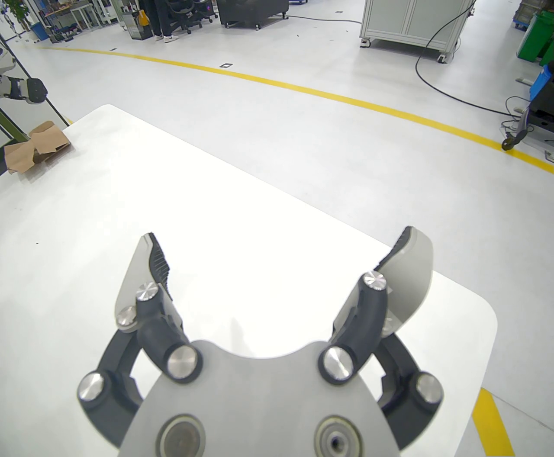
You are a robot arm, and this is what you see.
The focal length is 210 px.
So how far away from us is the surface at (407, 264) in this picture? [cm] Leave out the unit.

8.2

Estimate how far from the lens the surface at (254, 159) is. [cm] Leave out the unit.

129.0

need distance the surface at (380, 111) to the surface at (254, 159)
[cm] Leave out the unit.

104.8

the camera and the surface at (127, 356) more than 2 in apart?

Yes

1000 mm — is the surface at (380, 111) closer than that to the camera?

No

